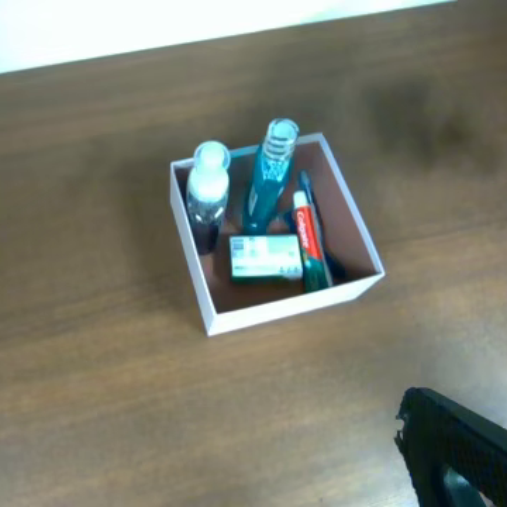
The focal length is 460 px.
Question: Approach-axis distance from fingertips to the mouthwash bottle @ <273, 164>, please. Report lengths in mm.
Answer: 399 mm.

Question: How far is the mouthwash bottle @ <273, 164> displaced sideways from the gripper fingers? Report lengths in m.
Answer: 0.089 m right.

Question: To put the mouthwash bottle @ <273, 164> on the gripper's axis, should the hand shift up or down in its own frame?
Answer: Down.

